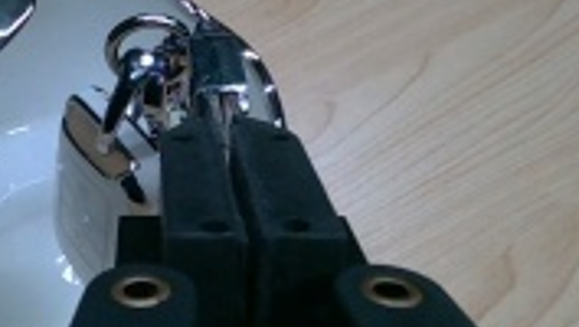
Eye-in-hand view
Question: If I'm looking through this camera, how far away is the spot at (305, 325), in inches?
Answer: 3

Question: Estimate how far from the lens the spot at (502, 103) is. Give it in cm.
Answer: 36

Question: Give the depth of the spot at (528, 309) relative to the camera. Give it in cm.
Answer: 30

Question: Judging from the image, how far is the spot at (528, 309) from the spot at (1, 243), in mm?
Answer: 202

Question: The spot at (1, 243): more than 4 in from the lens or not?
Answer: yes

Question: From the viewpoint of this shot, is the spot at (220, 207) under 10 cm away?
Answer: yes

